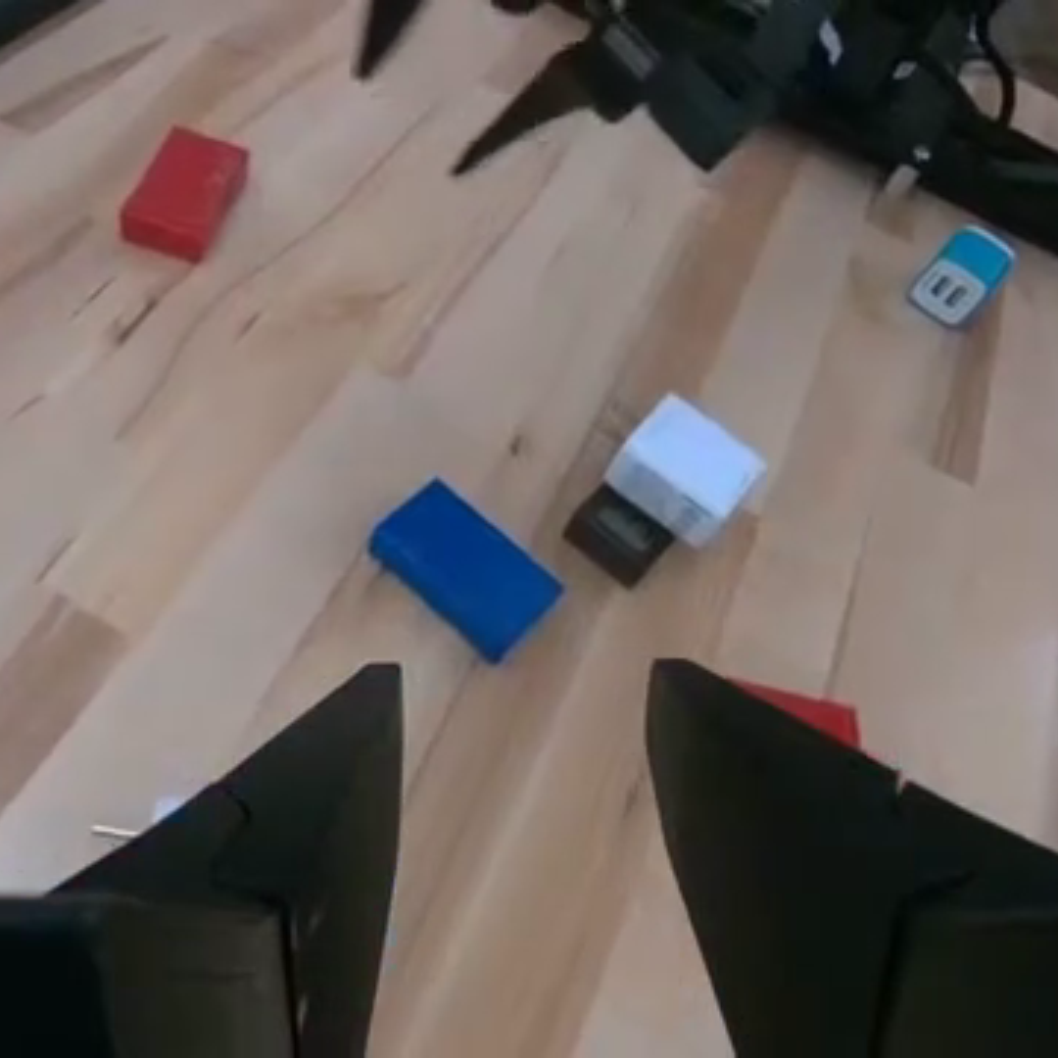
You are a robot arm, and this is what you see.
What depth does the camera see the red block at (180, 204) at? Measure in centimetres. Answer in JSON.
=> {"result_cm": 39.3}
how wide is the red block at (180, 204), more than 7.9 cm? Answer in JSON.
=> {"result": false}
